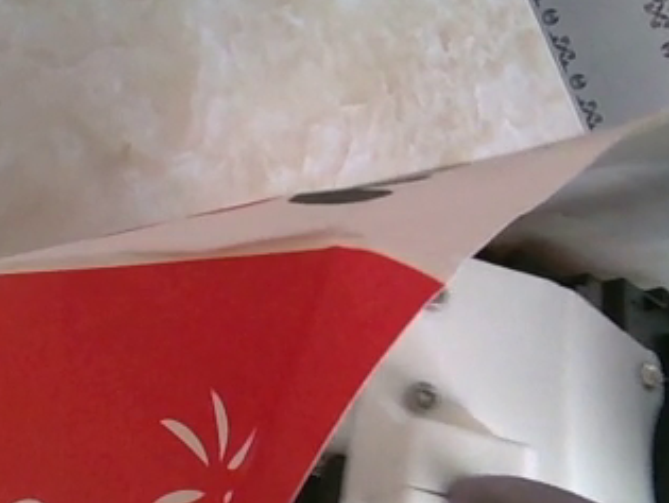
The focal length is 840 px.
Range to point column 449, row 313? 15.7 cm
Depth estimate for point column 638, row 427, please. 17.4 cm
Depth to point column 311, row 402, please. 8.3 cm
